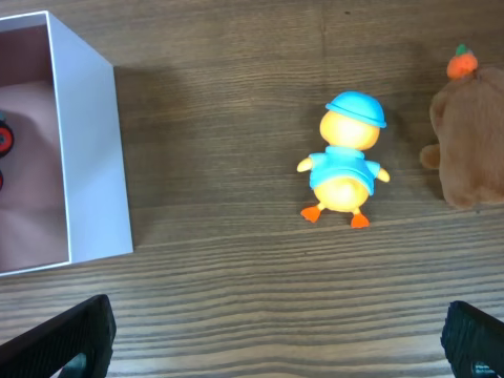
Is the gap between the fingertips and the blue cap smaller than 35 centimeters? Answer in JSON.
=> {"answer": true}
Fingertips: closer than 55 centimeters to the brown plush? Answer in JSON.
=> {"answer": true}
